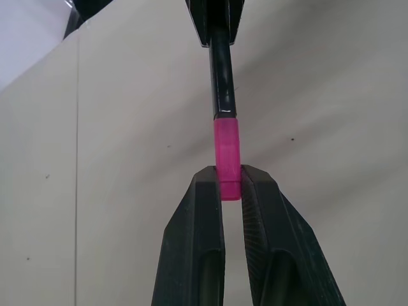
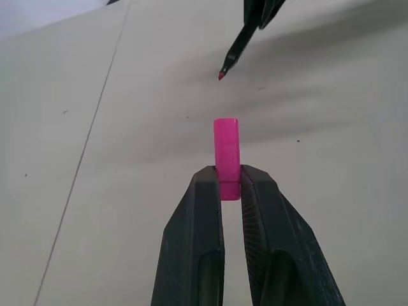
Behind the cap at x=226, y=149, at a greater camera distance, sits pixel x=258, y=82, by 6.2 inches.
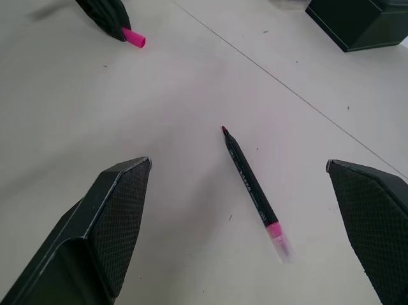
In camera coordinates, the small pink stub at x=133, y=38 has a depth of 10.8 inches.
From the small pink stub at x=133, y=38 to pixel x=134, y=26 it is 1.4 inches.
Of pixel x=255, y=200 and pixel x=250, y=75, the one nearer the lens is pixel x=255, y=200.
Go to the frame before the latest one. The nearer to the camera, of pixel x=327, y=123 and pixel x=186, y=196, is pixel x=186, y=196.
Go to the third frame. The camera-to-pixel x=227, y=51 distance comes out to 13.2 inches.
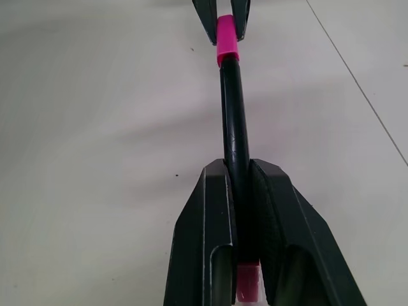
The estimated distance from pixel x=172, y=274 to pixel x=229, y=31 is 4.5 inches.
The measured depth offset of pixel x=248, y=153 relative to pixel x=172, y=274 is 1.5 inches.
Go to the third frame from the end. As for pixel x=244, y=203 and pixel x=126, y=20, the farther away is pixel x=126, y=20.
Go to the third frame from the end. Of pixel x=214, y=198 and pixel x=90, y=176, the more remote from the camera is pixel x=90, y=176.
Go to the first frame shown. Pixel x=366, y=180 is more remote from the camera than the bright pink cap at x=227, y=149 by 2.0 inches.
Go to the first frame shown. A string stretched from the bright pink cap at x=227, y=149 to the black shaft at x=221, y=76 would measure 1.3 inches.
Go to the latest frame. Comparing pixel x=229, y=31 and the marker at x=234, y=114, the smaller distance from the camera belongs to the marker at x=234, y=114.
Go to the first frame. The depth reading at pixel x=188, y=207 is 2.8 inches.
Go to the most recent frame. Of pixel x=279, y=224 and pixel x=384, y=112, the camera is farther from pixel x=384, y=112.
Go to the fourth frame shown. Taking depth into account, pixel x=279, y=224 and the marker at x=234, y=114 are 2.0 inches apart.
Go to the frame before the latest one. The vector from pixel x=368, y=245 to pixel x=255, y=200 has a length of 5.3 inches.
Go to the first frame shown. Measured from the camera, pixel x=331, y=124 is 6.8 inches away.
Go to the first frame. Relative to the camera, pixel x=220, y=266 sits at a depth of 2.4 inches.
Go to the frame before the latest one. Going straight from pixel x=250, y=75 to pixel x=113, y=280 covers 11.8 inches.
